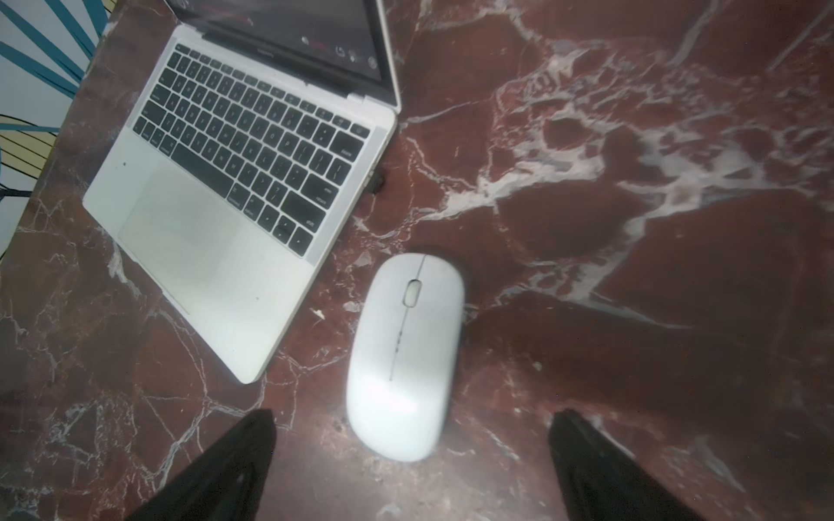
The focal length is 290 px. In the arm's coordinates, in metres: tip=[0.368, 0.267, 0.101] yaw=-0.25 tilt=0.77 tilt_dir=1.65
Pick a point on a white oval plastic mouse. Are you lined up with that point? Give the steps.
White oval plastic mouse: at (407, 357)
Going straight down, the gripper lands at: (448, 390)
Offset right in the picture ~ -0.022 m
Offset up in the picture ~ 0.016 m
Picture right, in the arm's axes = (cos(yaw), sin(yaw)) = (cos(-0.25), sin(-0.25)) = (0.969, -0.247)
Picture up, in the arm's axes = (-sin(yaw), cos(yaw)) = (0.247, 0.969)
Move = offset right * picture right + offset up * picture up = -0.022 * (0.969, -0.247) + 0.016 * (0.247, 0.969) = (-0.017, 0.021) m
New position = tip + move = (0.368, 0.267) + (-0.017, 0.021) = (0.351, 0.288) m
Distance to move = sqrt((-0.017)**2 + 0.021**2) = 0.027 m
Lined up (within 0.02 m)? 0.027 >= 0.02, so no
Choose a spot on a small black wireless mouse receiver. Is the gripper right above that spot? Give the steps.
Small black wireless mouse receiver: at (377, 180)
Going straight down, the gripper lands at: (448, 390)
Offset right in the picture ~ -0.048 m
Offset up in the picture ~ 0.124 m
Picture right, in the arm's axes = (cos(yaw), sin(yaw)) = (cos(-0.25), sin(-0.25)) = (0.969, -0.247)
Picture up, in the arm's axes = (-sin(yaw), cos(yaw)) = (0.247, 0.969)
Move = offset right * picture right + offset up * picture up = -0.048 * (0.969, -0.247) + 0.124 * (0.247, 0.969) = (-0.016, 0.132) m
New position = tip + move = (0.368, 0.267) + (-0.016, 0.132) = (0.352, 0.399) m
Distance to move = sqrt((-0.016)**2 + 0.132**2) = 0.133 m
Lined up (within 0.02 m)? 0.133 >= 0.02, so no
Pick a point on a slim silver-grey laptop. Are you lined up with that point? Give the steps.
Slim silver-grey laptop: at (193, 235)
Going straight down, the gripper lands at: (448, 390)
Offset right in the picture ~ -0.224 m
Offset up in the picture ~ 0.104 m
Picture right, in the arm's axes = (cos(yaw), sin(yaw)) = (cos(-0.25), sin(-0.25)) = (0.969, -0.247)
Picture up, in the arm's axes = (-sin(yaw), cos(yaw)) = (0.247, 0.969)
Move = offset right * picture right + offset up * picture up = -0.224 * (0.969, -0.247) + 0.104 * (0.247, 0.969) = (-0.191, 0.156) m
New position = tip + move = (0.368, 0.267) + (-0.191, 0.156) = (0.177, 0.423) m
Distance to move = sqrt((-0.191)**2 + 0.156**2) = 0.247 m
Lined up (within 0.02 m)? 0.247 >= 0.02, so no
